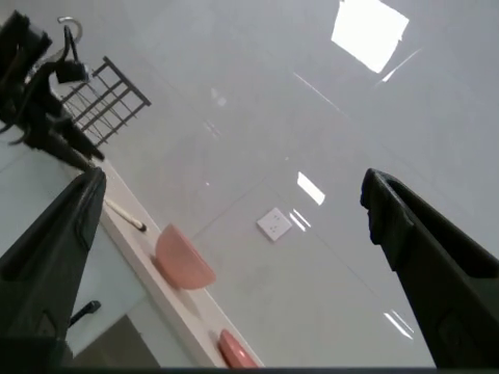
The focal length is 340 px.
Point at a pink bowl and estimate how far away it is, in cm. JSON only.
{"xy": [187, 273], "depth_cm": 59.9}
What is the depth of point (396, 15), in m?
1.341
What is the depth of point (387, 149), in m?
1.154
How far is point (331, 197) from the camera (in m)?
1.132
